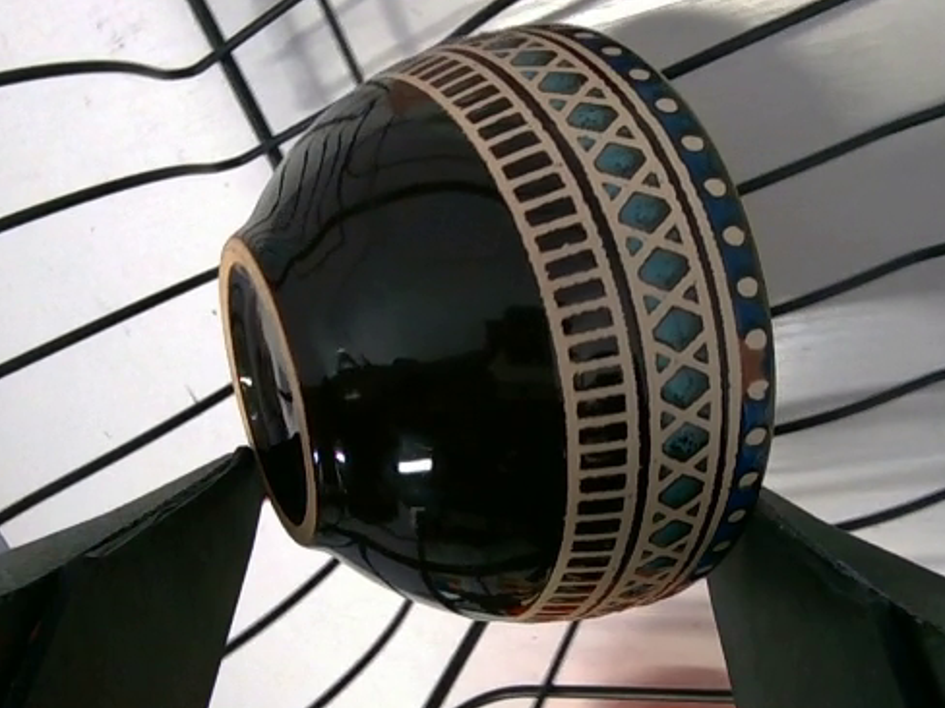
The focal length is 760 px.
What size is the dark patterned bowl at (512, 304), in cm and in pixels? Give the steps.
True size ≈ 8.9 cm
Edge pixels: (428, 51), (570, 622)
Size in pixels = √((570 − 428)² + (622 − 51)²) = 588 px
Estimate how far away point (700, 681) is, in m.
0.26
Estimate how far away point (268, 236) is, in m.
0.11
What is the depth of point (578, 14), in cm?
17.8
